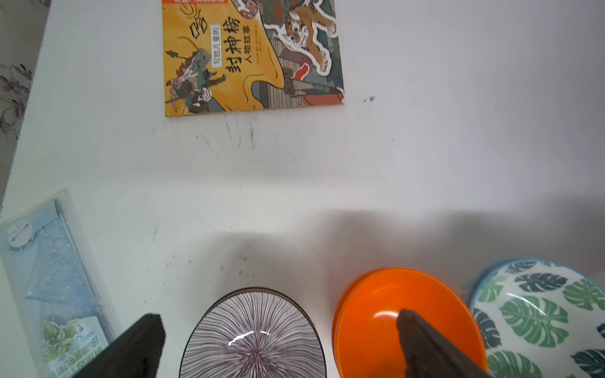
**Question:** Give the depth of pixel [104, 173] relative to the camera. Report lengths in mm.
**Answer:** About 276 mm from the camera.

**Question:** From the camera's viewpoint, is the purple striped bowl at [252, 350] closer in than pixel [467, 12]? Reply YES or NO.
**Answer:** YES.

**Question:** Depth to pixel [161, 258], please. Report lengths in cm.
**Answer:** Close to 26.4 cm.

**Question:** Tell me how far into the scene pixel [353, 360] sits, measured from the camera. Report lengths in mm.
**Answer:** 224 mm or so.

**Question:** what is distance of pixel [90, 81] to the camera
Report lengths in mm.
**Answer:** Estimated at 298 mm.

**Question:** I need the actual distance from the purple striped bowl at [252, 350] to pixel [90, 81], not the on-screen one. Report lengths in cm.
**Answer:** It's about 36.9 cm.

